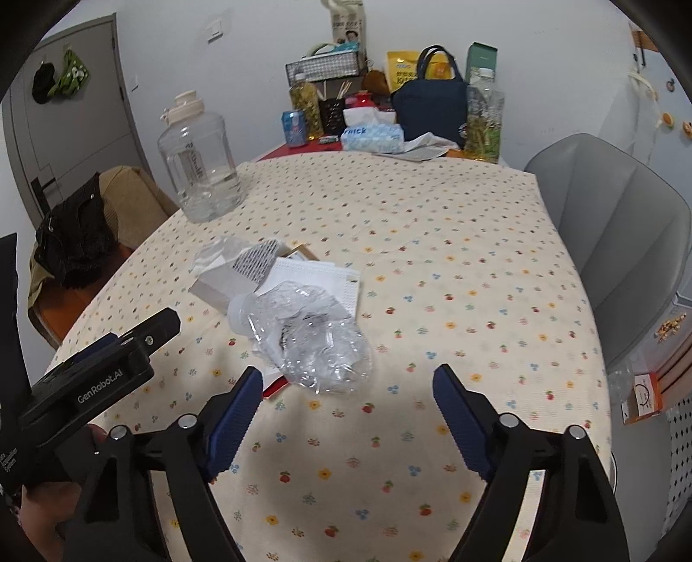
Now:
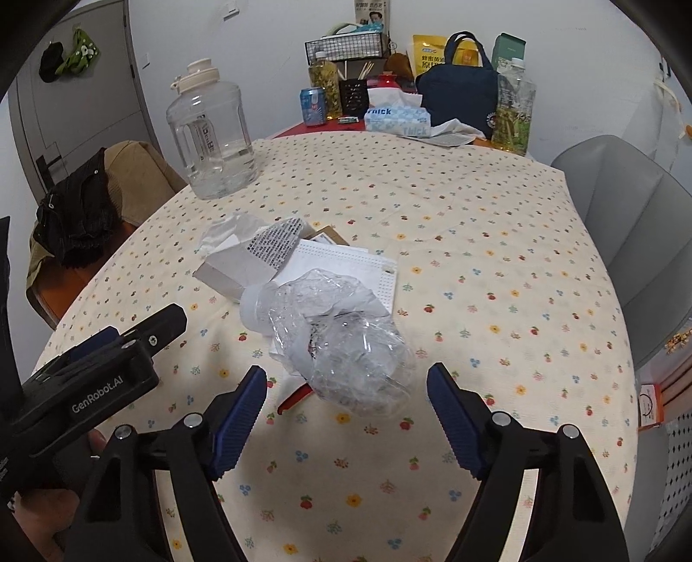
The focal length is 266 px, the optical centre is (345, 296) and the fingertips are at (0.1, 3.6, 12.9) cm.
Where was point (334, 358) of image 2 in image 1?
[301, 351]
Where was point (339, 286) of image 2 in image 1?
[306, 294]
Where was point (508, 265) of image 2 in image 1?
[468, 268]
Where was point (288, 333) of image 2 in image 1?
[264, 332]
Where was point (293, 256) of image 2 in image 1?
[271, 272]
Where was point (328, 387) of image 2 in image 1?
[296, 374]
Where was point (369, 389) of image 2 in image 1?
[332, 377]
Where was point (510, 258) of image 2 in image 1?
[471, 262]
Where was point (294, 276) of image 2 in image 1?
[269, 288]
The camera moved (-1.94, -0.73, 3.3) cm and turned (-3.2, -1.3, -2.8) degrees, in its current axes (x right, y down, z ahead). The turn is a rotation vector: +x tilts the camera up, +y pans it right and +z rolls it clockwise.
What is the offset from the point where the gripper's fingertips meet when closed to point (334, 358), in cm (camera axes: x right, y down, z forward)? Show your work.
Match in image 1: (301, 351)
Lens distortion: small
Without the rotation = (301, 351) rotated by (3.2, 1.3, 2.8) degrees = (305, 333)
Disparity in x = 305 − 334 = -29 px
Pixels from centre = 305 − 345 = -40 px
Depth = (focal length × move right − pixels from centre × move ahead) ÷ disparity = (266 × (-1.94) − (-40) × 3.3) ÷ (-29) = (-516.04 − (-132)) ÷ (-29) = -384.04 ÷ (-29) = 13.2 cm
Right of the camera = (x − centre x) × depth ÷ focal length = (334 − 345) × 13.2 ÷ 266 = -0.5 cm
Down from the camera = (y − centre y) × depth ÷ focal length = (358 − 296) × 13.2 ÷ 266 = 3.1 cm
Offset = (right, down, depth) − fingertips = (-0.5, 3.1, 13.2) − (0.1, 3.6, 12.9) = (-0.6, -0.5, 0.3) cm
Would the fingertips close on that exact spot? yes
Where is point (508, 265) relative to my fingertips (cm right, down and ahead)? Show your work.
Match in image 1: (468, 268)
Lens distortion: too large to triangulate
Depth ≈ 21.5 cm
Right of the camera ≈ 15.3 cm
Down from the camera ≈ -2.9 cm
Offset = (right, down, depth) − fingertips = (15.3, -2.9, 21.5) − (0.1, 3.6, 12.9) = (15.2, -6.5, 8.6) cm
Would the fingertips close on that exact spot? no
